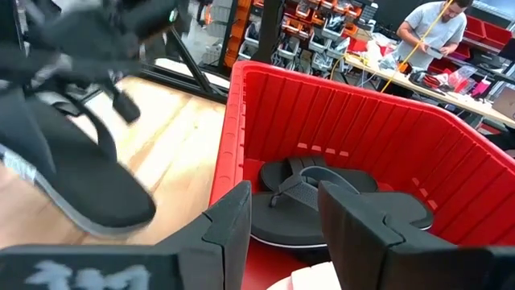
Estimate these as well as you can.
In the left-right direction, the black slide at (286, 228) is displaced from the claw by 2.9 centimetres right.
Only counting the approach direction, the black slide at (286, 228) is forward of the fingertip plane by 21.1 centimetres.
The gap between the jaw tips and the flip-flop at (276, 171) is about 42.7 centimetres.
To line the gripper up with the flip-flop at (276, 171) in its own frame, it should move 2.5 centimetres right and 18.0 centimetres down.
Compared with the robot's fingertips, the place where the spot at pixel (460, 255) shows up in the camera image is lower.
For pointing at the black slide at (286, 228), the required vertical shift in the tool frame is down.
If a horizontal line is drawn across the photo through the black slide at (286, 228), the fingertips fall above it.
